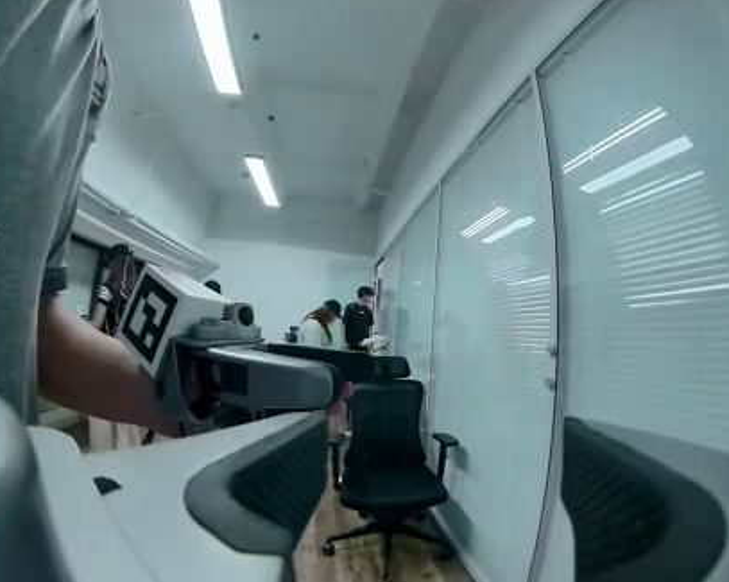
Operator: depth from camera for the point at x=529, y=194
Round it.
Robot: It's roughly 3 feet from the lens.
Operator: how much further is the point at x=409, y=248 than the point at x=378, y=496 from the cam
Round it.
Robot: My estimate is 5 feet.
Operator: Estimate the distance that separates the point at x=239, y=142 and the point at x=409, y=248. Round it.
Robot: 9 feet or so.
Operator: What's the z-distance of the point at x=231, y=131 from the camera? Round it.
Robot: 10 feet, roughly.
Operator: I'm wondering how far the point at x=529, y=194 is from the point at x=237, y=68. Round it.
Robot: I'd say 7 feet.
